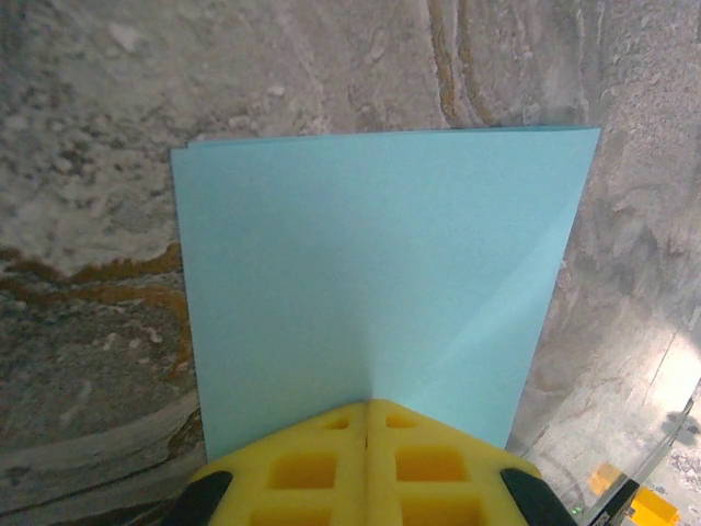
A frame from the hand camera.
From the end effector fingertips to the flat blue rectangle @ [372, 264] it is 3.9 cm.
